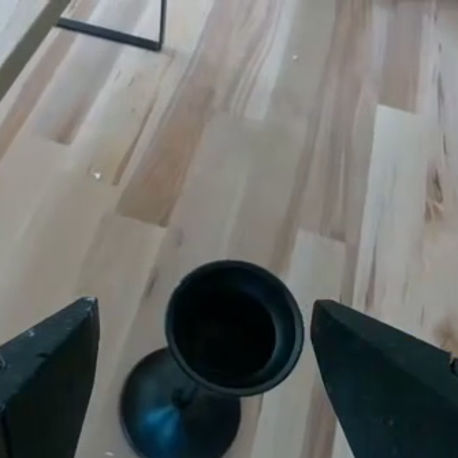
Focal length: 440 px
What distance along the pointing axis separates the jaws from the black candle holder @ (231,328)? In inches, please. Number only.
0.4
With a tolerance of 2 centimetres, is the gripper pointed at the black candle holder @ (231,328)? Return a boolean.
True
